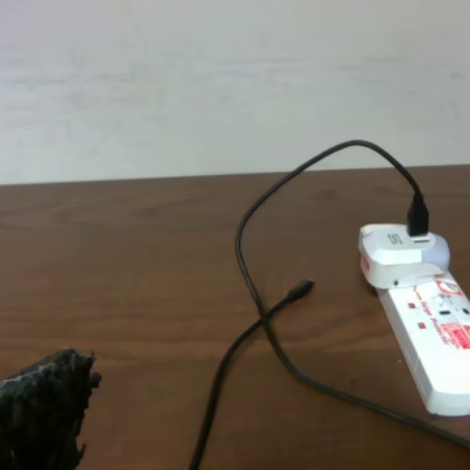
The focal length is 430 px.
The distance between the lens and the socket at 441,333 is 30.6 cm.
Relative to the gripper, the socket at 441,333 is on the right.
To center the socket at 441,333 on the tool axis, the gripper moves 10.8 cm right and 12.2 cm down.
